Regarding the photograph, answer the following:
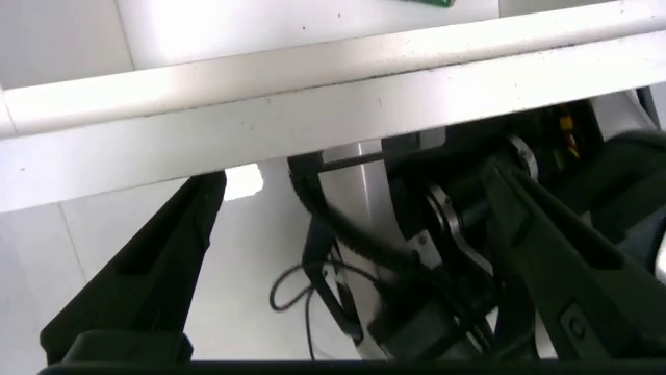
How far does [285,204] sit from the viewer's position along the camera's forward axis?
682mm

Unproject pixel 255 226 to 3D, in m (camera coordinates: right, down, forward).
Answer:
(-0.145, 0.066, 0.677)

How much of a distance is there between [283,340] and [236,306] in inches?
5.22

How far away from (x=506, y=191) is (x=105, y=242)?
683mm

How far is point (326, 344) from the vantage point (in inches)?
30.04

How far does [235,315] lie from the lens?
28.69 inches

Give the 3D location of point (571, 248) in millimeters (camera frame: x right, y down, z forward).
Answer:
(60, 13, 83)

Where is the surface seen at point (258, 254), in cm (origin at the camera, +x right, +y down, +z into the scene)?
(-14.3, 12.4, 69.6)

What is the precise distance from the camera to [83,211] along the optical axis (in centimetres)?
61.7

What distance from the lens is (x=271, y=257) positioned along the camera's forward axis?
70.1cm

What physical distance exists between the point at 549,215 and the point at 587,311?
2.9 cm

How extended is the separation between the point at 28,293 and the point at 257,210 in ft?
1.37

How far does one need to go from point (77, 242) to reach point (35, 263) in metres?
0.07

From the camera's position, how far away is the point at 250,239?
0.68 m

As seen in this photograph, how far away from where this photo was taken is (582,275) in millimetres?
79

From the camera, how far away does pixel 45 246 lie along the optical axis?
601mm

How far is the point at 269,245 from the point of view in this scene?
0.69m
